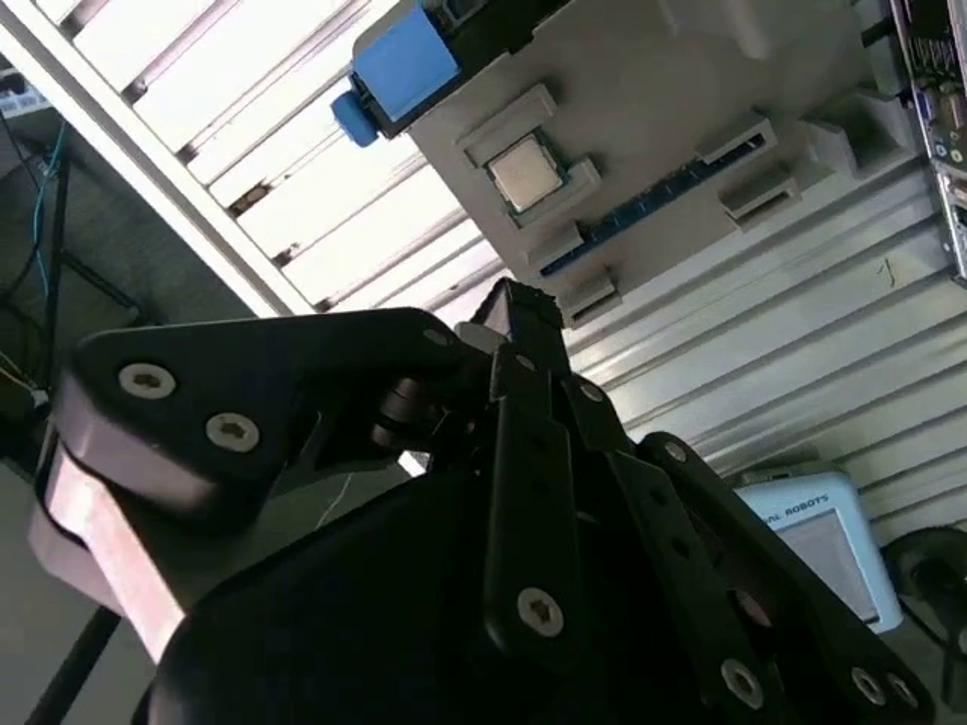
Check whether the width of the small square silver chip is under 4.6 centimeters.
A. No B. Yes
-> B
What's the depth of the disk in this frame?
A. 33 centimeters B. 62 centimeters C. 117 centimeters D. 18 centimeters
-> D
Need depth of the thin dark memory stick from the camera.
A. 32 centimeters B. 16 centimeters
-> A
